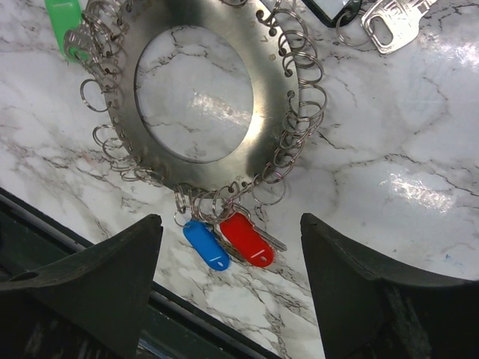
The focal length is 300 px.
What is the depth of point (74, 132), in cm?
24.1
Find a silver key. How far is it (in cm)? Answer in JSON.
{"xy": [401, 15], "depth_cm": 13.6}
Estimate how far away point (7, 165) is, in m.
0.292
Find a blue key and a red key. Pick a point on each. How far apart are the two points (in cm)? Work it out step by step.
Blue key: at (197, 233), depth ≈ 22.7 cm
Red key: at (236, 228), depth ≈ 21.1 cm
Gap in the image plane ≈ 3.2 cm
Depth gap = 22.7 − 21.1 = 1.6 cm
Distance = √(gap in the image plane² + depth gap²) = √(3.2² + 1.6²) = 3.6 cm
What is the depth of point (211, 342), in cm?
28.4
